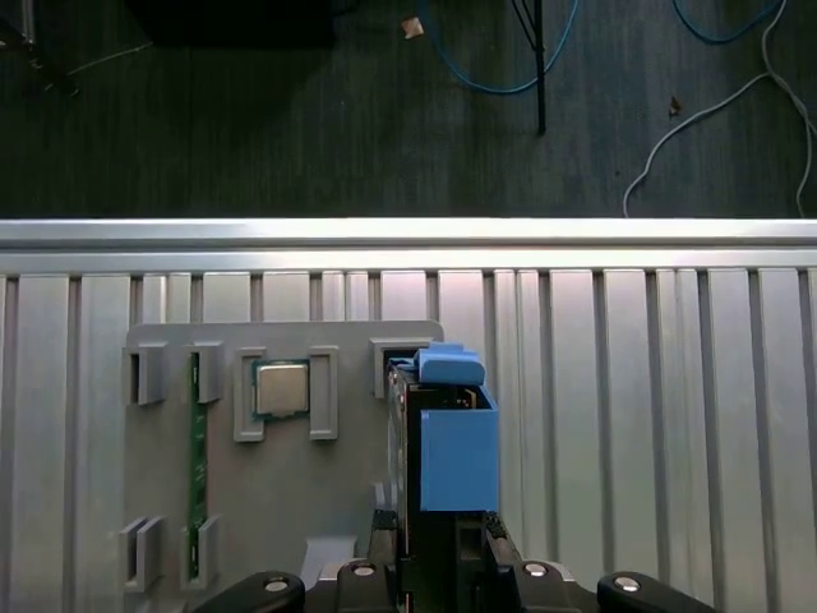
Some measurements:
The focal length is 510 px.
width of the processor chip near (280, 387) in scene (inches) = 1.3
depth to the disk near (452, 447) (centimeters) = 12.5
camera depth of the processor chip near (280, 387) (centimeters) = 31.8
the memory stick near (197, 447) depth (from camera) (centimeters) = 30.4
